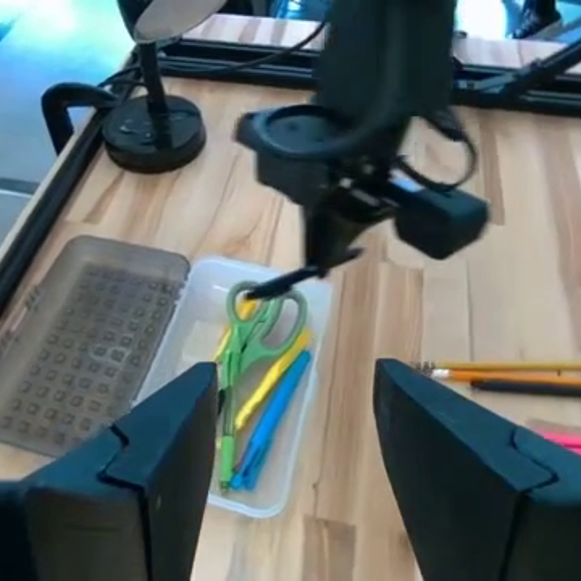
[request] Align with the green-handled scissors: left or right? Reply in plain English.
[reply] For the green-handled scissors, it's left.
[request] Would you say the blue pen @ (244, 478) is left or right of the gripper? Reply in plain English.
[reply] Left, I think.
[request] How far do you have to raise or lower the gripper, in its own frame, to point straight at the blue pen @ (244, 478)? Reply in plain English.
[reply] Target offset 8.6 inches down.
[request] In a straight line, how far is the yellow pen @ (284, 362) from the fingertips? Reply in plain English.
[reply] 14.0 inches.
